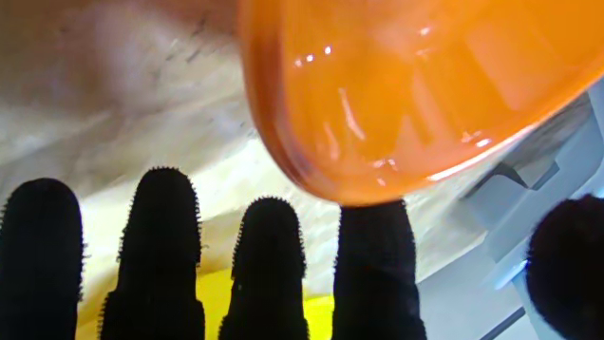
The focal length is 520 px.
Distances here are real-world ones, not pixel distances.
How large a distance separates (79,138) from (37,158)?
12 millimetres

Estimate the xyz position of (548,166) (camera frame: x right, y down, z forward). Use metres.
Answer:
(0.186, -0.002, 0.414)

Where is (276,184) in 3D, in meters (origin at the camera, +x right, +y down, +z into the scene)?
(-0.011, 0.006, 0.220)

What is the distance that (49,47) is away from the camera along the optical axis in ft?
0.363

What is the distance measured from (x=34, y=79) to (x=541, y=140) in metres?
0.385

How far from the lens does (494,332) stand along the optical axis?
0.636m

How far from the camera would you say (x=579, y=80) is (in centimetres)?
15.2

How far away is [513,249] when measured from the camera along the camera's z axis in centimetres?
39.6

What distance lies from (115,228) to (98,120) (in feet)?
0.171

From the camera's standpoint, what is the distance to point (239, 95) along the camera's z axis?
0.532ft

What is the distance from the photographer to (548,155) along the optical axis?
1.386 ft

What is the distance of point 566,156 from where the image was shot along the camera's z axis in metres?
0.389

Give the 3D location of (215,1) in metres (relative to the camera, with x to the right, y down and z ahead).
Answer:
(-0.022, -0.042, 0.130)

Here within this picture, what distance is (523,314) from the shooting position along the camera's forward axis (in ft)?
2.177

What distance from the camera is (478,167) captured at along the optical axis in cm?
39.2
